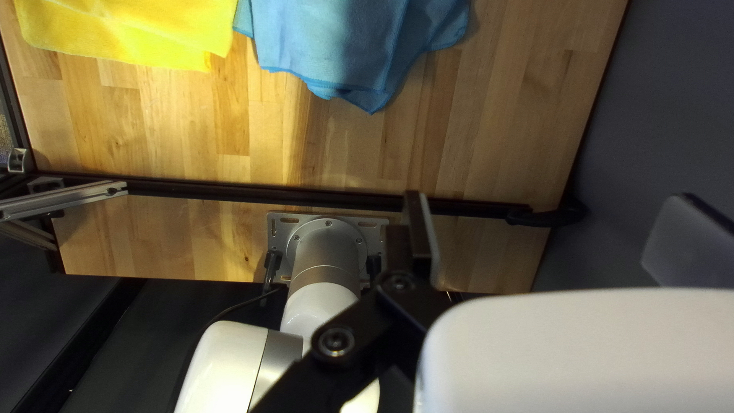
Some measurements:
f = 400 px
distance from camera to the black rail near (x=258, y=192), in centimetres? 58.1 cm
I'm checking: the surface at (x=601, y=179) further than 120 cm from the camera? no
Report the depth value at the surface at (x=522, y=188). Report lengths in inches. 24.4 in
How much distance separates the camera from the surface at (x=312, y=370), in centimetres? 8.9 cm
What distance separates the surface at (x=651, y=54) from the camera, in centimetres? 47.2 cm
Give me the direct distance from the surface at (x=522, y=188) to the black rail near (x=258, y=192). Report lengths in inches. 15.6 in
